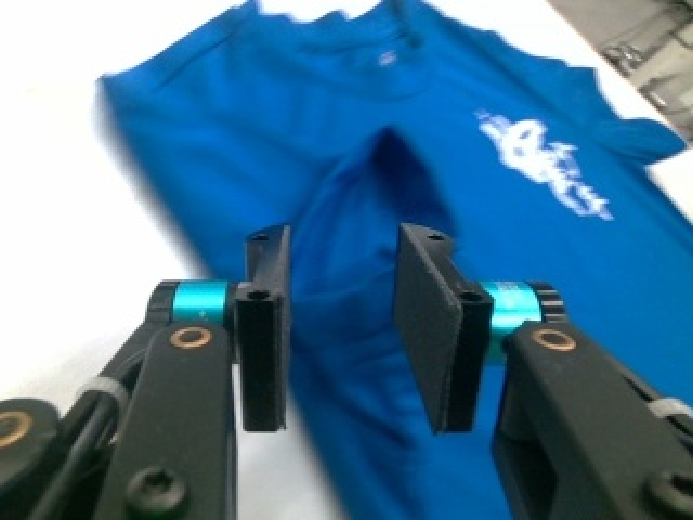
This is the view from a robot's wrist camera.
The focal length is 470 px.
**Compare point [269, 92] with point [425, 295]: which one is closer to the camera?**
Point [425, 295] is closer to the camera.

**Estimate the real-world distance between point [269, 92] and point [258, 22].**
Around 4.0 cm, point to point.

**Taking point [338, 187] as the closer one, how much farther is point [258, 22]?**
by 3.0 cm

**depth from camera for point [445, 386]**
I'd estimate 8.6 cm.

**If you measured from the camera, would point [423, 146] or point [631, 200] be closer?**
Point [423, 146], it seems.

